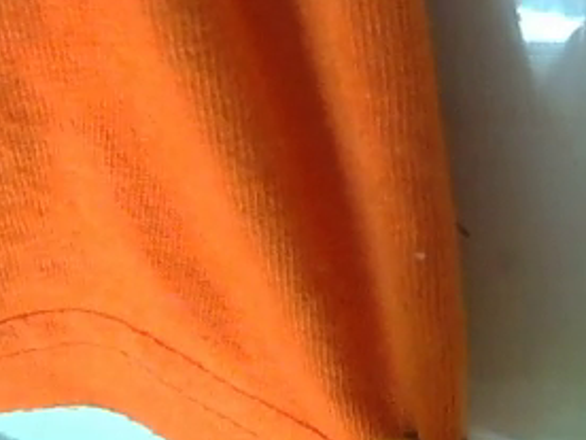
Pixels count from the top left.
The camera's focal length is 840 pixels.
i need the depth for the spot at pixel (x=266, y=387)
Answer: 4.4 in
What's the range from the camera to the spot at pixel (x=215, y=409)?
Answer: 4.9 in
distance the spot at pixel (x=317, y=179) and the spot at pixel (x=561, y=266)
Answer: 1.0 in
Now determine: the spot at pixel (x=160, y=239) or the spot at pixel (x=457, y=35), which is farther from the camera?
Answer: the spot at pixel (x=160, y=239)
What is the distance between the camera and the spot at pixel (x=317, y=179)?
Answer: 3.4 in
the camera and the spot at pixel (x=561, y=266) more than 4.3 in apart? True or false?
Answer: false
